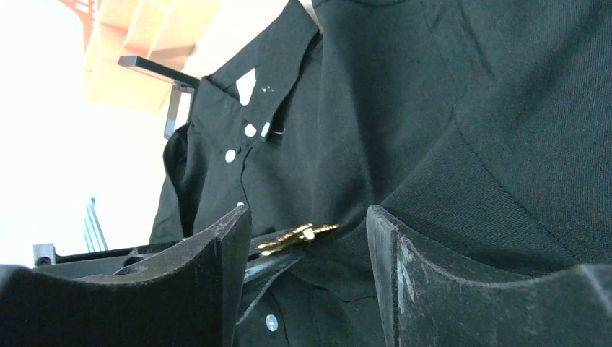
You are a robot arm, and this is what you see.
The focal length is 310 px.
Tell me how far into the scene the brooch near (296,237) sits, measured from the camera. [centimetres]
The depth of the brooch near (296,237) is 15.9 cm.

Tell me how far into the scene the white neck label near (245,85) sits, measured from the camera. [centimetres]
The depth of the white neck label near (245,85) is 27.4 cm.

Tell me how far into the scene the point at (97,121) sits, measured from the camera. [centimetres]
The depth of the point at (97,121) is 66.9 cm.

